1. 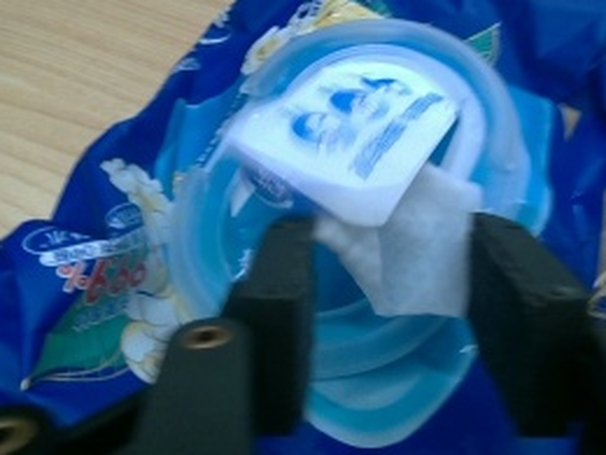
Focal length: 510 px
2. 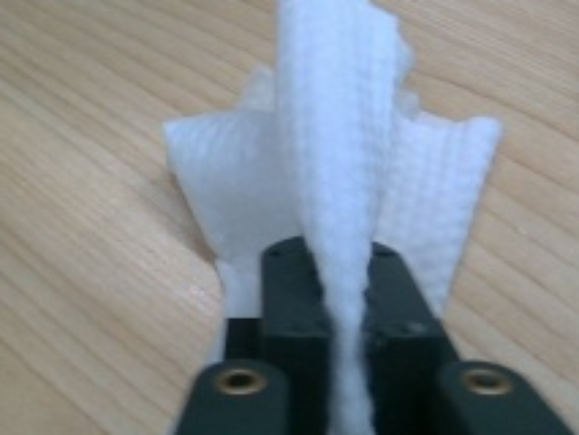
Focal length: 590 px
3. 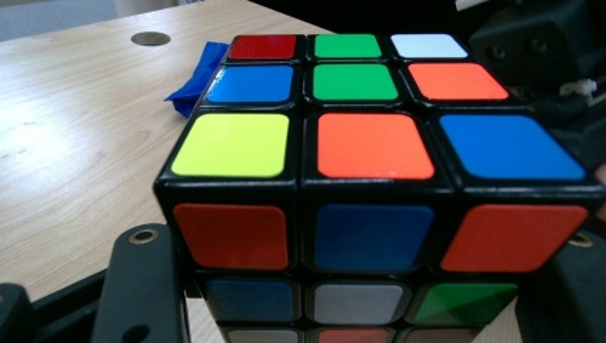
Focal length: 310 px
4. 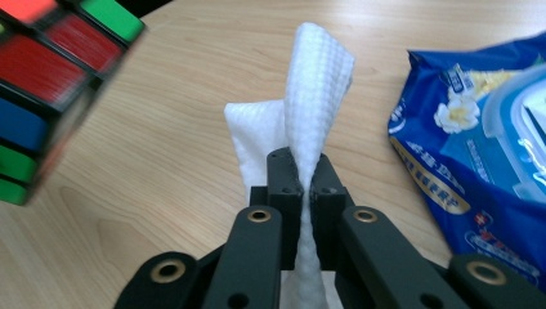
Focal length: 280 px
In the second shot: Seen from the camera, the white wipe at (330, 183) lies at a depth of 9.6 cm.
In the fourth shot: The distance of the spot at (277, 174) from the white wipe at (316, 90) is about 3.5 cm.
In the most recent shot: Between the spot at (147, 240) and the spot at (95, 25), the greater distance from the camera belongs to the spot at (147, 240).
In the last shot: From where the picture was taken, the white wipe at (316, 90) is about 10.0 cm away.
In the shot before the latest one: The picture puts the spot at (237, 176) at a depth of 5.3 cm.
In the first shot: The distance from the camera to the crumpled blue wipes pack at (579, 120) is 16.5 cm.
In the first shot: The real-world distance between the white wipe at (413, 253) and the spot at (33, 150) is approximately 13.6 cm.
